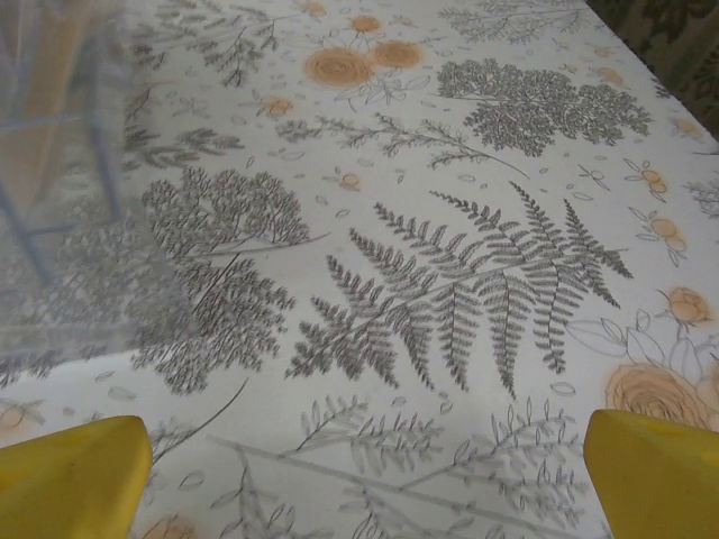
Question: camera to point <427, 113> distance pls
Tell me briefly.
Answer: The camera sees point <427, 113> at a depth of 24.7 cm.

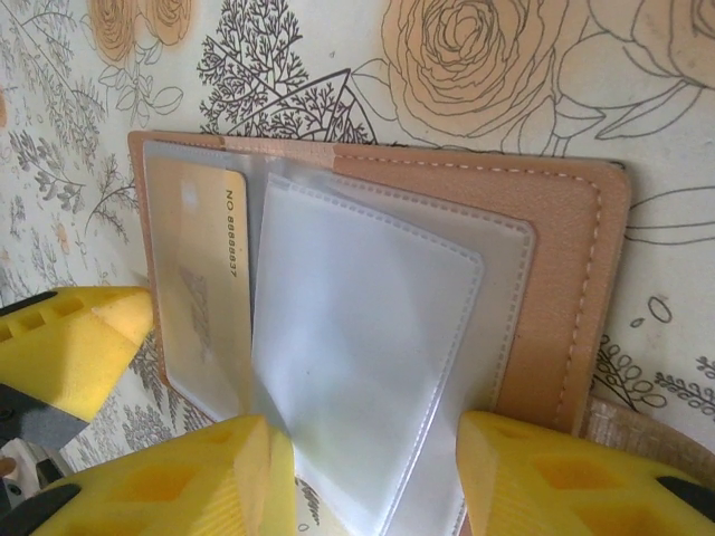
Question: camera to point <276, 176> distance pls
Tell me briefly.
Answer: The camera sees point <276, 176> at a depth of 11.3 cm.

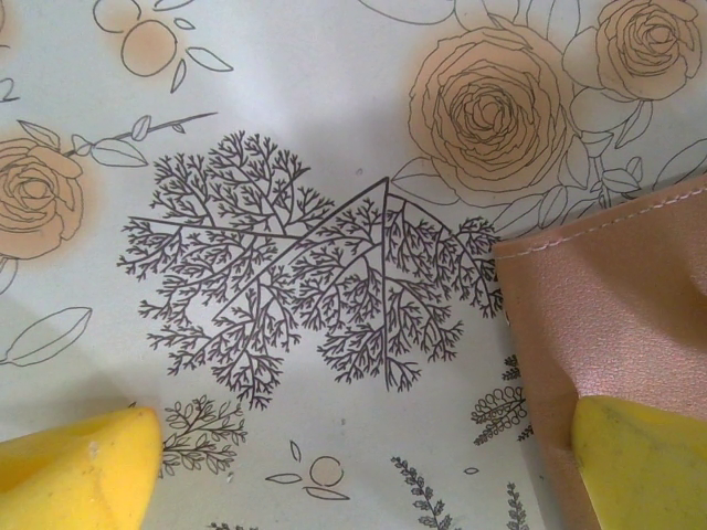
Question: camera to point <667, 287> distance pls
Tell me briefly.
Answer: The camera sees point <667, 287> at a depth of 9.2 cm.

